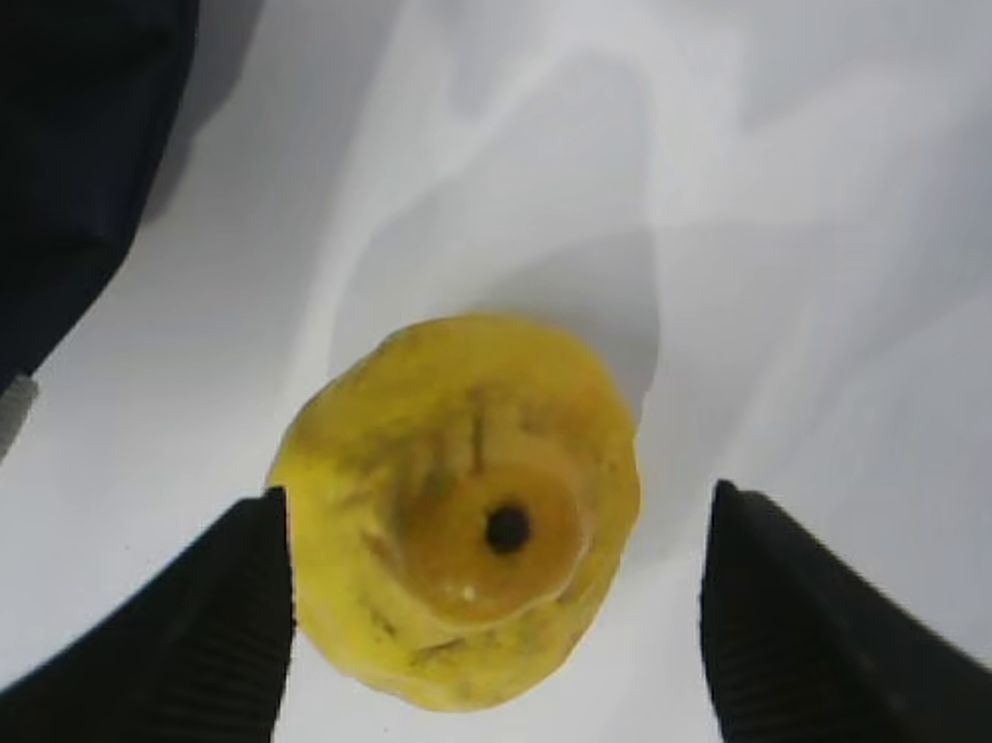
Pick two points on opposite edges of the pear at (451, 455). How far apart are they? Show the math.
Real size: about 7.3 cm
Edge pixels: (424, 322), (503, 701)
Apparent size = sqrt((503 - 424)^2 + (701 - 322)^2) = 387 px
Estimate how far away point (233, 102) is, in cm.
21.6
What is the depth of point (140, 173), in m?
0.189
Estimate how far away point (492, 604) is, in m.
0.143
